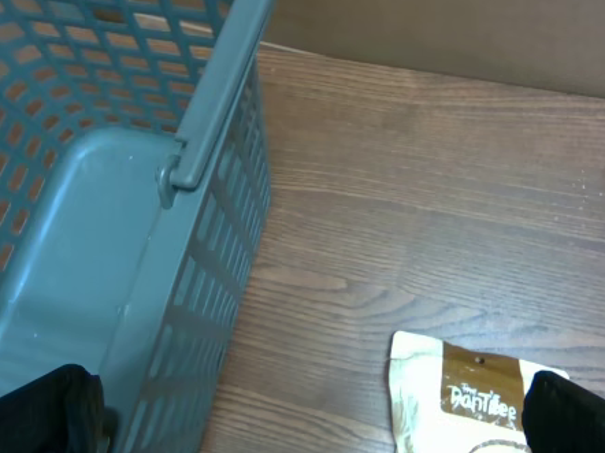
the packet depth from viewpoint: 0.368 metres
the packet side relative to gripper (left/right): Right
